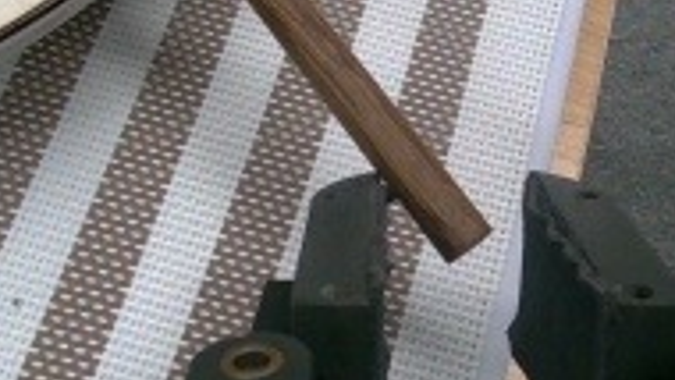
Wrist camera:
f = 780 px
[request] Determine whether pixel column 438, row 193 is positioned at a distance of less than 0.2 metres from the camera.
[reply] Yes
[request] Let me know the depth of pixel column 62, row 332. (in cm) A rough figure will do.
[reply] Approx. 13 centimetres
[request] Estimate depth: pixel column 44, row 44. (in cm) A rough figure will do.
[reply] Approx. 14 centimetres
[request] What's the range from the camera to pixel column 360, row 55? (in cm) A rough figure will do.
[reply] Approx. 15 centimetres
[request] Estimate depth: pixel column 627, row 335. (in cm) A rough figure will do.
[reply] Approx. 7 centimetres
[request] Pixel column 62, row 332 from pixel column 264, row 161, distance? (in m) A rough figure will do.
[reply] Approx. 0.04 metres
